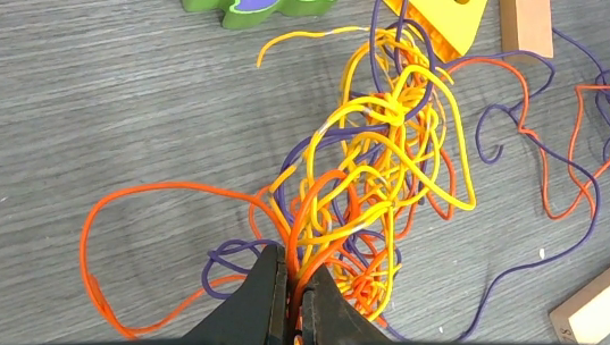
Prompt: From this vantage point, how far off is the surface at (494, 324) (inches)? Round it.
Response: 10 in

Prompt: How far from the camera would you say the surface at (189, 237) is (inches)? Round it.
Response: 8 in

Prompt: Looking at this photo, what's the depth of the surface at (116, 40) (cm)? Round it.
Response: 21 cm

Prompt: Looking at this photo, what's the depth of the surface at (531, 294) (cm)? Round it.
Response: 28 cm

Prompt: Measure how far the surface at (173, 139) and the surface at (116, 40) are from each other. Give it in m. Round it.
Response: 0.05 m

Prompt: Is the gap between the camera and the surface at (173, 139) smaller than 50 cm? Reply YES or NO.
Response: YES

